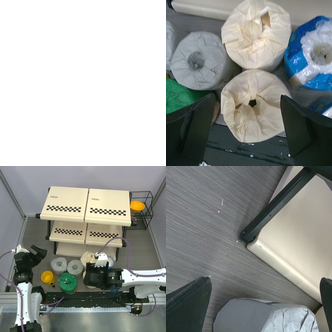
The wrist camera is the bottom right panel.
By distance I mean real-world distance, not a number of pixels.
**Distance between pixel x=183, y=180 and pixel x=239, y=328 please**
roughly 8.4 inches

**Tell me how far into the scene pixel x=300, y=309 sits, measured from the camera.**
roughly 9.2 inches

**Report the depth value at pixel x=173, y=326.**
roughly 3.7 inches

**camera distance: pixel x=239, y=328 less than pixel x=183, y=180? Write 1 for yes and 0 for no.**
1

